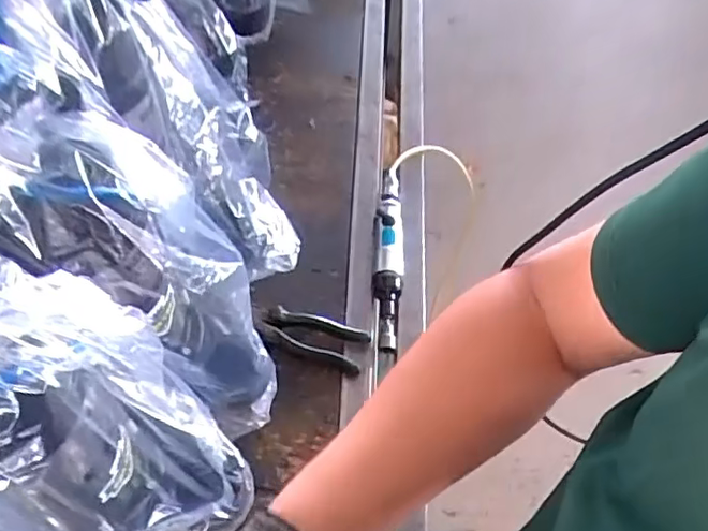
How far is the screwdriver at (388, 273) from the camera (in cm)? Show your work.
Opposite edges: (393, 166), (385, 354)
Physical span across the view ~ 25.2 cm
Span in pixels = sqrt((393 - 385)**2 + (354 - 166)**2) = 188 px
Focal length ~ 650 px
Depth = focal length * physical span / span in pixels = 650 * 25.2 / 188 = 87.1 cm
